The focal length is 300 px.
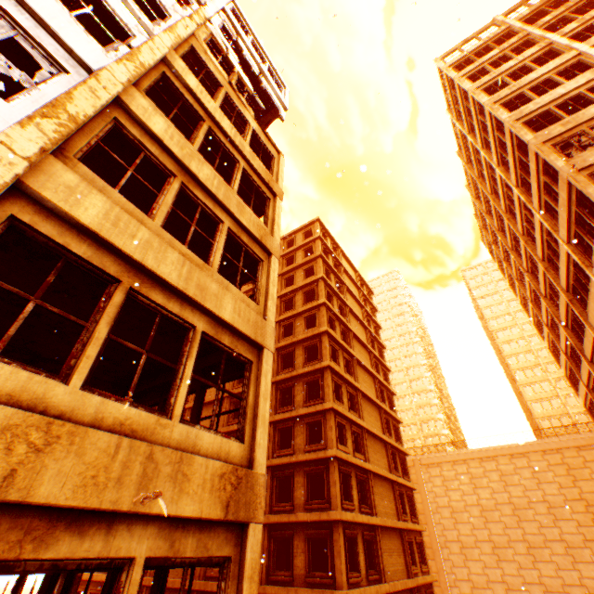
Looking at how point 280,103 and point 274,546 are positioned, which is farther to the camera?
point 274,546

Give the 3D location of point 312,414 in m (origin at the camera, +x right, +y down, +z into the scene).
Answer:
(1.06, 8.16, 20.64)

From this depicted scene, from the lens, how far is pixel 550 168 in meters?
15.4

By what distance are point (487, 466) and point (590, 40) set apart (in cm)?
4986

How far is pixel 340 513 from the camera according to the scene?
1595 centimetres

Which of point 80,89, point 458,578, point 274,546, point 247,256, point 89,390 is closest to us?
point 89,390

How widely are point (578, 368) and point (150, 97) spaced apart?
3444cm

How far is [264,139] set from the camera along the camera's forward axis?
456 inches

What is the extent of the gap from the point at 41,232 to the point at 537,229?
25616 millimetres

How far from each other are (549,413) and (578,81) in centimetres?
5434

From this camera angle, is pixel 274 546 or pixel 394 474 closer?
pixel 274 546

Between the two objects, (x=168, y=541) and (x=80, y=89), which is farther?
(x=80, y=89)

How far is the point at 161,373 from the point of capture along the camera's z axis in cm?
797

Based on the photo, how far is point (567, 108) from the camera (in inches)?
676

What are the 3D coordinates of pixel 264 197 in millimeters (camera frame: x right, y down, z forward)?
(-1085, -3286, 9781)

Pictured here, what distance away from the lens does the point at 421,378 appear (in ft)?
217

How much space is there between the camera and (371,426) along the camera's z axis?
25.1m

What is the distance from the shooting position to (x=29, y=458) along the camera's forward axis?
106 inches

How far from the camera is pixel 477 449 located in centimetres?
4606

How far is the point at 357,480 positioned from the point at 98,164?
70.4 feet

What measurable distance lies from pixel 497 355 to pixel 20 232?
88.7 meters

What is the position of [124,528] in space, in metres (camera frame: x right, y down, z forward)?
(-1.87, 2.51, 3.22)

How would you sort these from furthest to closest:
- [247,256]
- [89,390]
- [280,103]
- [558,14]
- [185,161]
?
[558,14] → [280,103] → [247,256] → [185,161] → [89,390]
